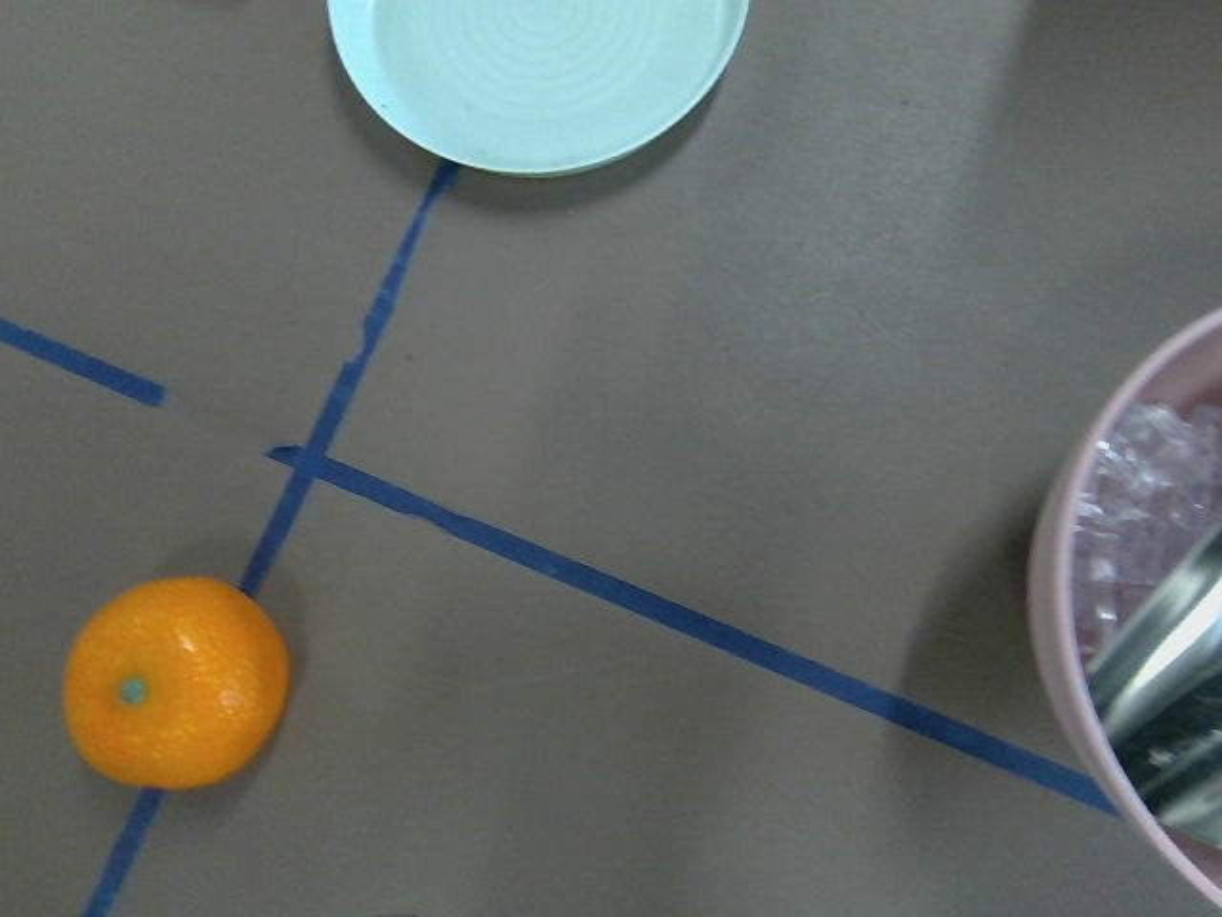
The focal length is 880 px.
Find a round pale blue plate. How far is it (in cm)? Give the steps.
Location: (520, 86)
Edge pixels: (358, 87), (709, 87)
Size in pixels = 709 − 358 = 351 px
Real size ≈ 15.5 cm
Distance = focal length × real size ÷ size in pixels = 880 × 15.5 ÷ 351 = 38.9 cm
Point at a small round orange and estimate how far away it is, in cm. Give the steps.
Location: (176, 673)
Edge pixels: (175, 579), (175, 788)
Size in pixels = 788 − 579 = 209 px
Real size ≈ 7.3 cm
Distance = focal length × real size ÷ size in pixels = 880 × 7.3 ÷ 209 = 30.7 cm
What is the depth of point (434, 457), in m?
0.370
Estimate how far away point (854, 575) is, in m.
0.351
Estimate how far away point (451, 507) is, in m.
0.366
